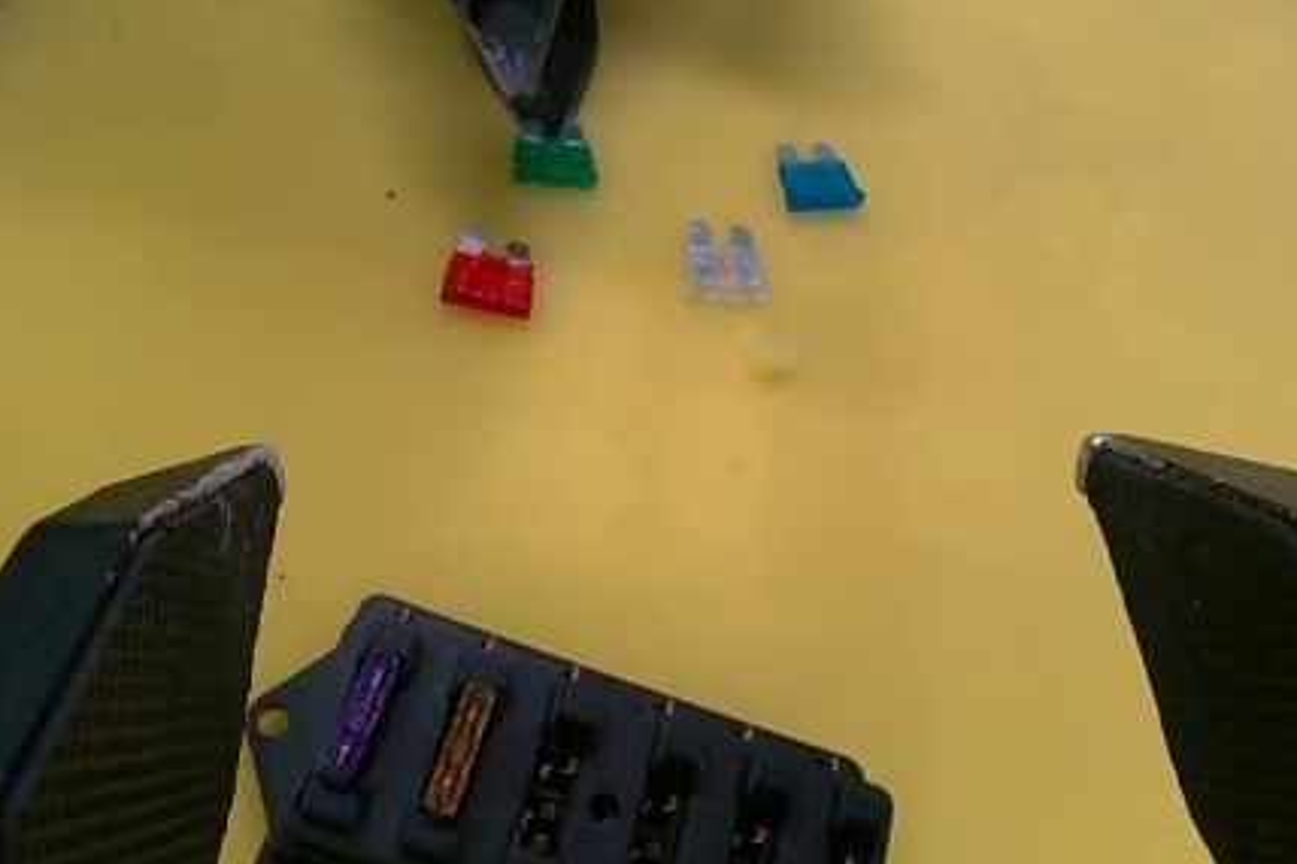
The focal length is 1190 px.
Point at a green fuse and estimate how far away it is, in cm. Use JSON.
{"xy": [540, 162], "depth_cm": 25.1}
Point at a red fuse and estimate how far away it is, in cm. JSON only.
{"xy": [480, 283], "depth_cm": 23.4}
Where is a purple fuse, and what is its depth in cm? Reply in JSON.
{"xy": [380, 671], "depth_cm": 17.3}
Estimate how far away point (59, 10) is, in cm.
24.7
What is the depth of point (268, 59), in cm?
25.2
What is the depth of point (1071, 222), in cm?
27.7
